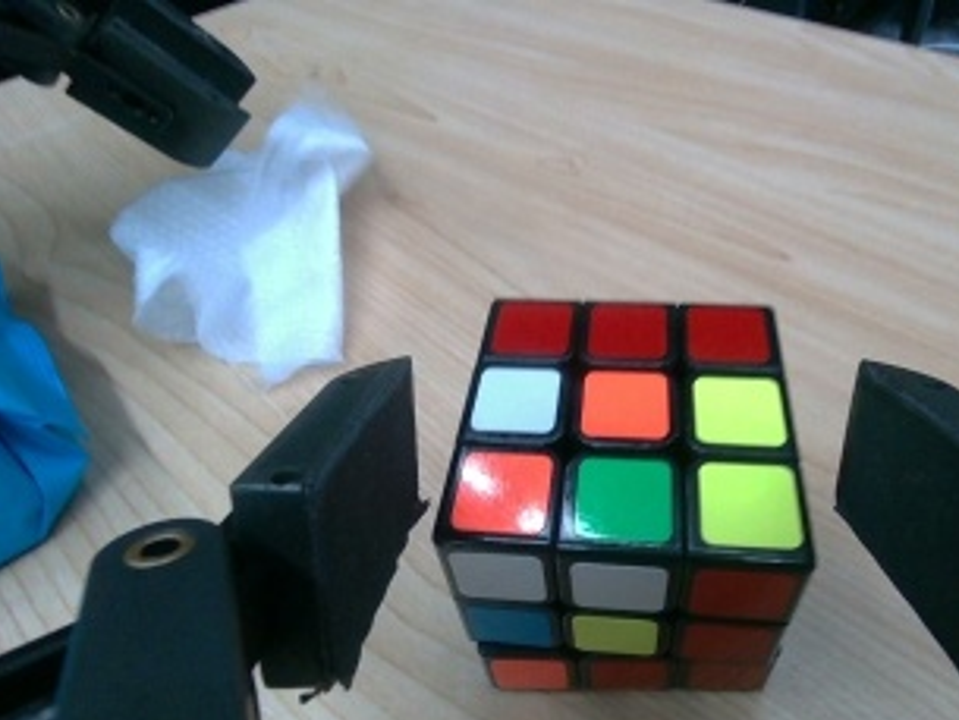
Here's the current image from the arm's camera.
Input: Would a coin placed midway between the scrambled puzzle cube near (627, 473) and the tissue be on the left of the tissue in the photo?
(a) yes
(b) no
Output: (b) no
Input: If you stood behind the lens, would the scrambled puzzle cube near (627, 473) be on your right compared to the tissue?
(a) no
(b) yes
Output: (b) yes
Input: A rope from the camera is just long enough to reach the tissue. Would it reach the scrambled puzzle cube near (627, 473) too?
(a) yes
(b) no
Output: (a) yes
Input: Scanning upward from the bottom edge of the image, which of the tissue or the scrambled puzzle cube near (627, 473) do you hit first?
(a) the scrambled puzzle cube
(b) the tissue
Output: (a) the scrambled puzzle cube
